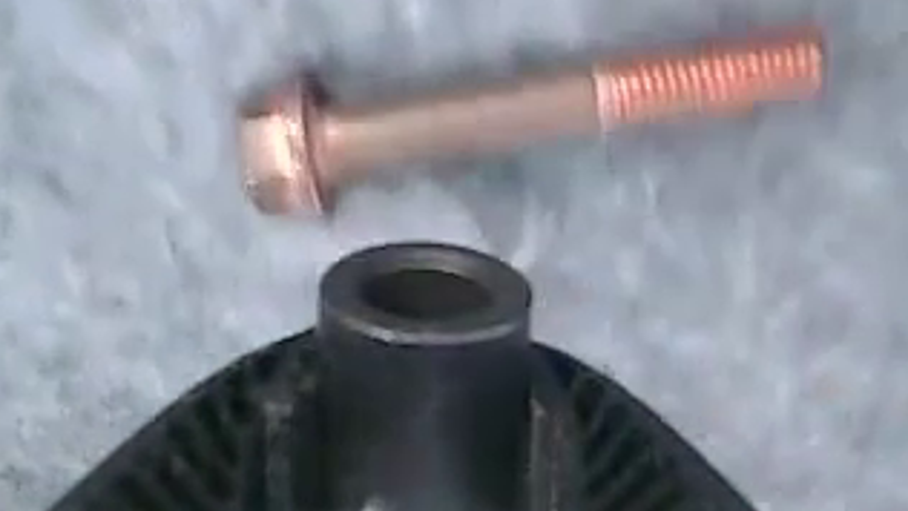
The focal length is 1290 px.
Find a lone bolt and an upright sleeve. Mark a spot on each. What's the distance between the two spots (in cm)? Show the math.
Lone bolt: pixel (518, 119), depth ~ 16.7 cm
Upright sleeve: pixel (423, 469), depth ~ 11.0 cm
Gap in the image plane ~ 3.3 cm
Depth gap = 16.7 - 11.0 = 5.7 cm
Distance = sqrt(gap in the image plane**2 + depth gap**2) = sqrt(3.3**2 + 5.7**2) = 6.6 cm
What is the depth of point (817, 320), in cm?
18.0
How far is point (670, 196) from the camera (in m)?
0.17
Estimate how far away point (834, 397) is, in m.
0.18
